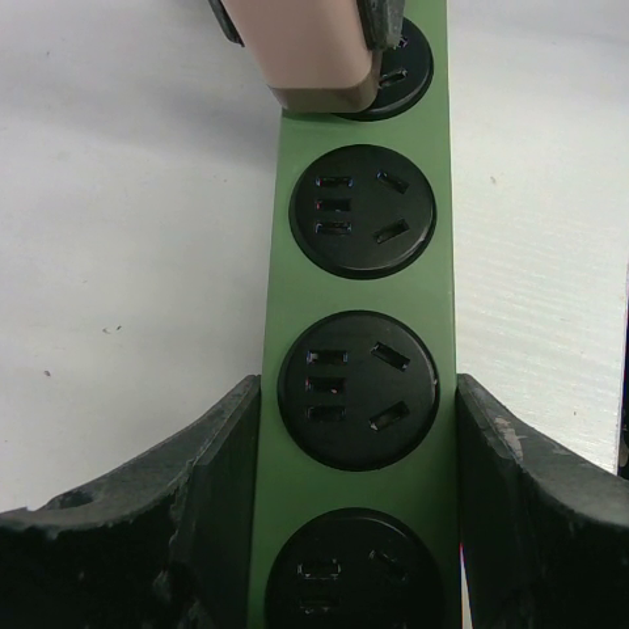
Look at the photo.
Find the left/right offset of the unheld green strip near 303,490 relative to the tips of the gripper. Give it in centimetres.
left by 1.2 cm
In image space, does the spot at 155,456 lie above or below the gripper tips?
below
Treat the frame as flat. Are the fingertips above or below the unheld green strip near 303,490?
above
